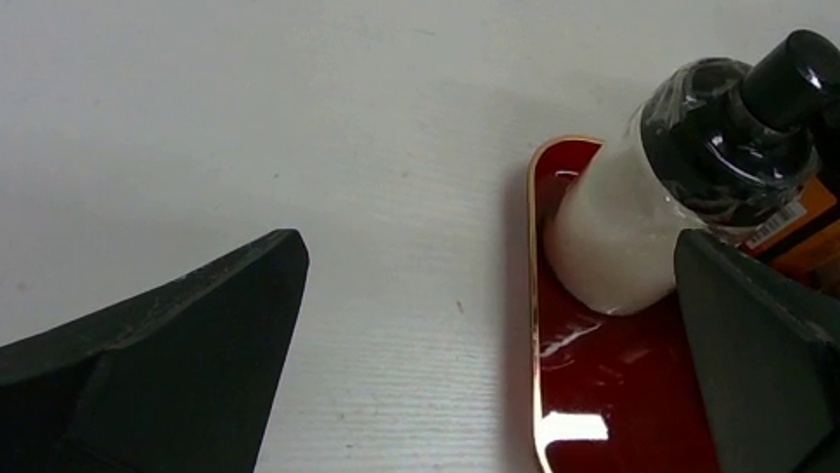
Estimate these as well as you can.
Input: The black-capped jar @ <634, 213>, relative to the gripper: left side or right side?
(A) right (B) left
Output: A
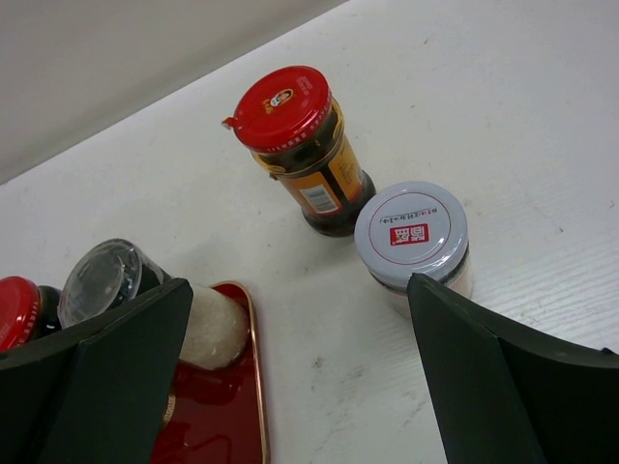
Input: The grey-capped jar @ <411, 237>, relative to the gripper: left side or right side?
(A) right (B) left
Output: A
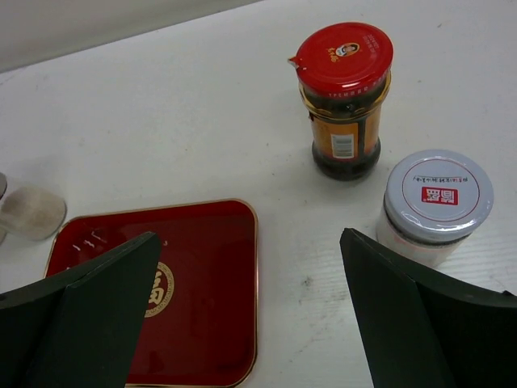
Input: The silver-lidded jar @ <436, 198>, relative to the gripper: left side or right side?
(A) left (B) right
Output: B
